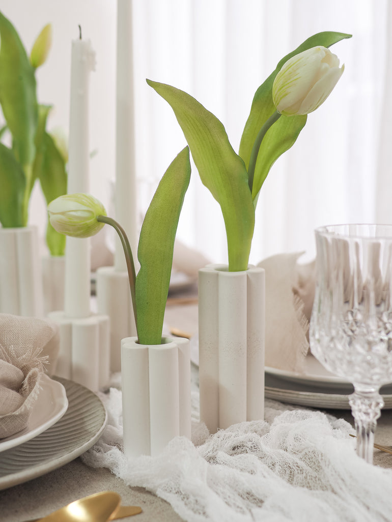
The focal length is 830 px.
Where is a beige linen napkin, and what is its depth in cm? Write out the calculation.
Location: (288, 309)
Edges: (287, 369), (290, 253)
Apparent span = sqrt((290 - 287)^2 + (369 - 253)^2) = 116 px
Actual span: about 10.1 cm
Distance = focal length * actual span / apparent span = 830 * 10.1 / 116 = 72.3 cm
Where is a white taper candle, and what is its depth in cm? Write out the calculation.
Location: (79, 181)
Edges: (77, 316), (81, 39)
Apparent span = sqrt((81 - 77)^2 + (316 - 39)^2) = 277 px
Actual span: about 23.7 cm
Distance = focal length * actual span / apparent span = 830 * 23.7 / 277 = 71.0 cm
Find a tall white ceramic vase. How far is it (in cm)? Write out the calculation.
Location: (231, 344)
Edges: (228, 426), (231, 272)
Apparent span = sqrt((231 - 228)^2 + (426 - 272)^2) = 154 px
Actual span: about 11.5 cm
Distance = focal length * actual span / apparent span = 830 * 11.5 / 154 = 62.0 cm
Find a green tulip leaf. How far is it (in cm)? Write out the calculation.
Location: (159, 248)
Edges: (143, 344), (182, 150)
Apparent span = sqrt((182 - 143)^2 + (344 - 150)^2) = 198 px
Actual span: about 13.8 cm
Distance = focal length * actual span / apparent span = 830 * 13.8 / 198 = 57.8 cm
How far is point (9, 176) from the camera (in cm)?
75.5
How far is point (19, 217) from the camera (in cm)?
77.1
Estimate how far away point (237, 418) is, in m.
0.621
